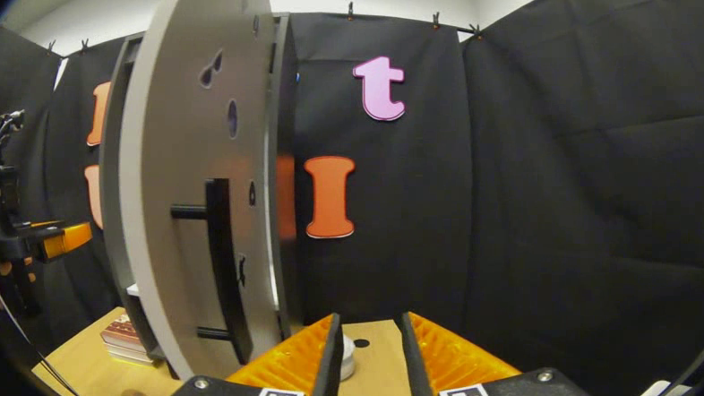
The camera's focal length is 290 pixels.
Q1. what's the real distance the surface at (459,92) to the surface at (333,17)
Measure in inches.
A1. approx 27.0 inches

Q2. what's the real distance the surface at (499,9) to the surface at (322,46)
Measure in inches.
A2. approx 55.0 inches

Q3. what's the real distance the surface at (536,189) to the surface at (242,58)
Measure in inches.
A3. approx 36.7 inches

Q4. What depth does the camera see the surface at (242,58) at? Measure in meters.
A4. Estimated at 0.281 meters.

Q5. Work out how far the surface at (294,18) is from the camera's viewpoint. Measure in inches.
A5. Maybe 39.4 inches.

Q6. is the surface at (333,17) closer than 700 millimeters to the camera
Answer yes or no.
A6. no

